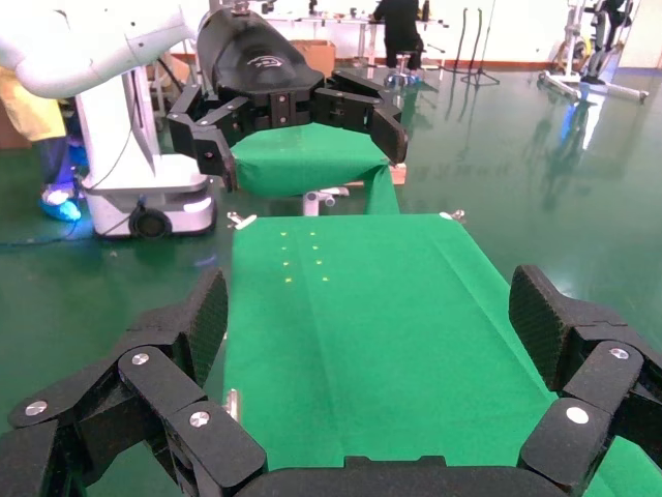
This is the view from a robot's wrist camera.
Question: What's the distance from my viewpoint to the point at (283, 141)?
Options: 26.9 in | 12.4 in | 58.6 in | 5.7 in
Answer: 58.6 in

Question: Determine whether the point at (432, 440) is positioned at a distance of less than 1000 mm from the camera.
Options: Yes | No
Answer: Yes

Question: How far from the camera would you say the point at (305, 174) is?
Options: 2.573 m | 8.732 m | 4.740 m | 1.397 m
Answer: 1.397 m

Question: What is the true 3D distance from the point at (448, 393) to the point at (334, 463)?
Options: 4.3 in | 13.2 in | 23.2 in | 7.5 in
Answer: 7.5 in

